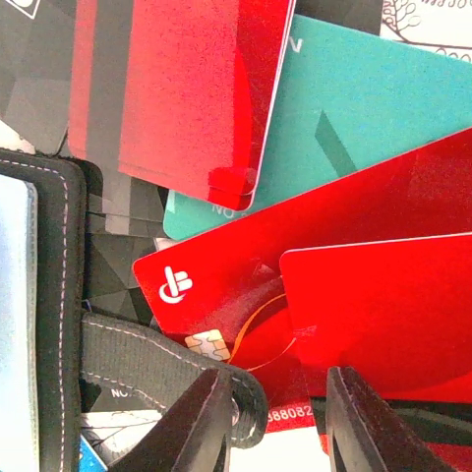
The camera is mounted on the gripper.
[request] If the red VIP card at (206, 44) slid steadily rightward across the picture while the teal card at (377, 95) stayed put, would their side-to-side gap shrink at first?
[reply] yes
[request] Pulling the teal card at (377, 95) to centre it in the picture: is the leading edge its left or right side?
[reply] left
